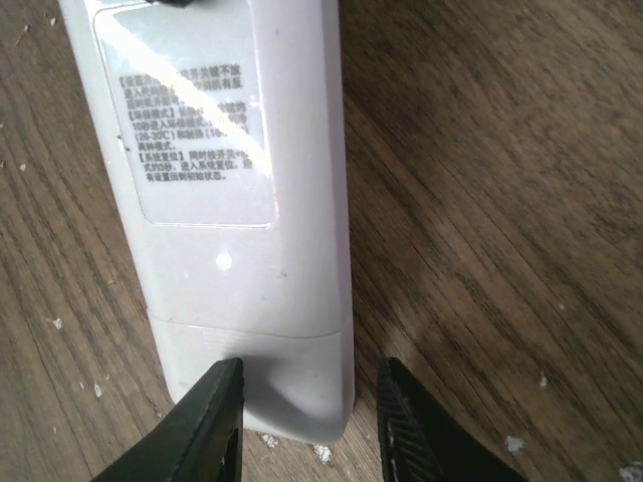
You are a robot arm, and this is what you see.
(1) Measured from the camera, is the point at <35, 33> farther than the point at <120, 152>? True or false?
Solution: true
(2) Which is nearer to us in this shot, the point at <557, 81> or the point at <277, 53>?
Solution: That would be the point at <277, 53>.
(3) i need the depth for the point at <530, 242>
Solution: Looks like 3.7 in.
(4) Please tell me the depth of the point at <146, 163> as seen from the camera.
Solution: Somewhere near 3.1 in.
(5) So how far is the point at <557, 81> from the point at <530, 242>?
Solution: Straight line: 1.5 in.
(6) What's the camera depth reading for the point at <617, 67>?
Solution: The depth is 3.5 in.
